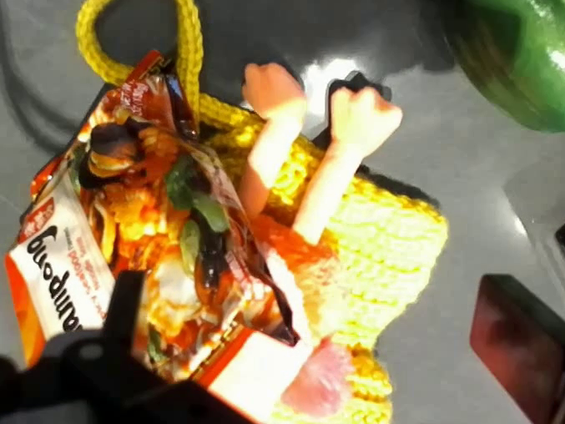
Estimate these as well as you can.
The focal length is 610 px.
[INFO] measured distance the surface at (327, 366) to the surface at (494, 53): 5.9 in
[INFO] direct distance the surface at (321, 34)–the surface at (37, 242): 6.9 in
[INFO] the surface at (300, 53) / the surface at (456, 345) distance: 8.1 in
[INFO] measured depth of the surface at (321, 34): 12.2 in
